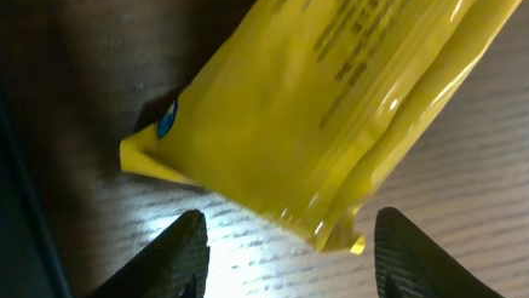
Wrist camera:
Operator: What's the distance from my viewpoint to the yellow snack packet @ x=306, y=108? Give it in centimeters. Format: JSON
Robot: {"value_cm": 7.8}
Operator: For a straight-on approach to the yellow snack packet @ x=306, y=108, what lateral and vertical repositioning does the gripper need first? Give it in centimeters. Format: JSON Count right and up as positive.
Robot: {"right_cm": 0.4, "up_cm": 3.6}
